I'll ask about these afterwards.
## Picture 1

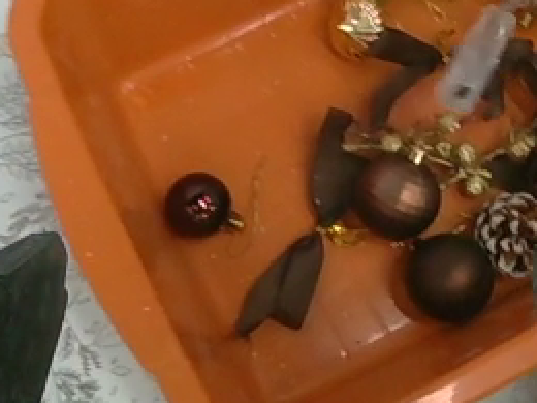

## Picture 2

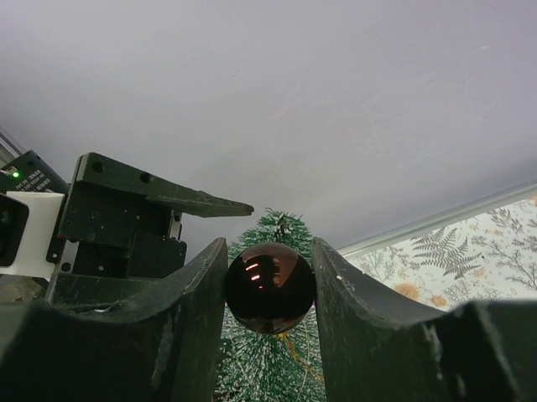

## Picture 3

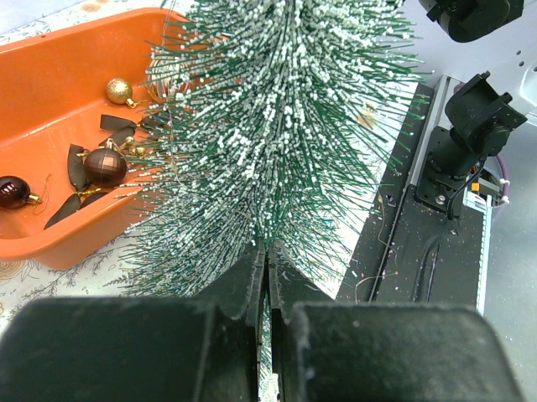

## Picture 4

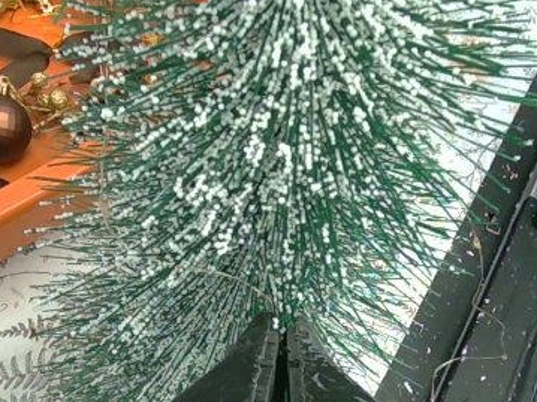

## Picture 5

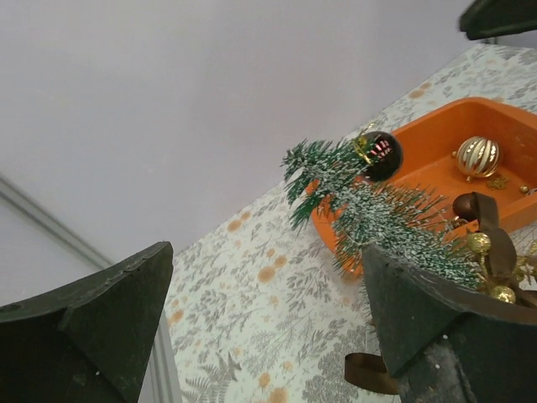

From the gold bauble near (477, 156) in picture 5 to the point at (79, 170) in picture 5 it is 76.4 cm.
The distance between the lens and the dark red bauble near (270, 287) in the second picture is 12.2 cm.
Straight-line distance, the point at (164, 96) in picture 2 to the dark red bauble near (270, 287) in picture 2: 53.5 cm.
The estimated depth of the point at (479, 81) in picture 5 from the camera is 81.1 cm.
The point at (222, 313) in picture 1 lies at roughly 45.0 cm from the camera.
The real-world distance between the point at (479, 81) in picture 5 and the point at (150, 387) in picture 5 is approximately 102.8 cm.
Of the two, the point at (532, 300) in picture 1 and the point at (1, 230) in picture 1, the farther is the point at (1, 230) in picture 1.
